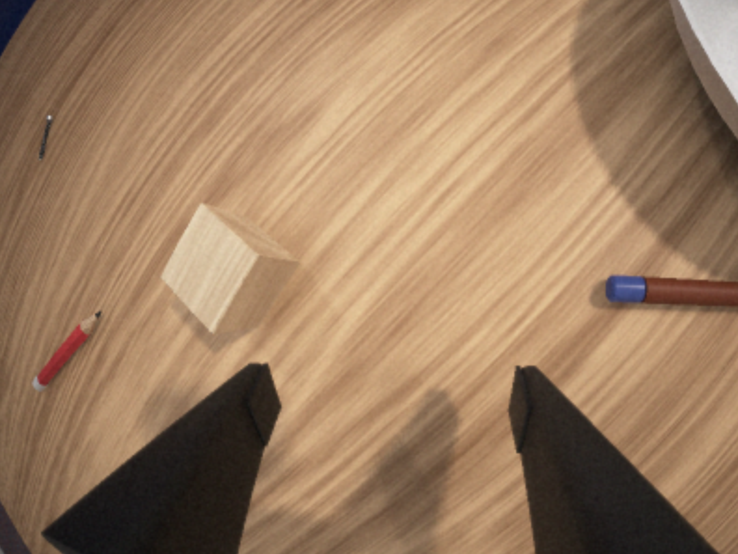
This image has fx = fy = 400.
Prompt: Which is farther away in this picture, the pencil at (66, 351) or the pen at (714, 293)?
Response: the pencil

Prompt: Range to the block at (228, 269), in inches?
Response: 4.7 in

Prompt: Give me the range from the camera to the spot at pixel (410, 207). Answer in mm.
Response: 135 mm

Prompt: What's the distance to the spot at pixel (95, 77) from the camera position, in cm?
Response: 19.2 cm

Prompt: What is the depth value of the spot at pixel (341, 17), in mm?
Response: 146 mm

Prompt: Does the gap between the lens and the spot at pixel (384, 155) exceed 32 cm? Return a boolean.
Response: false

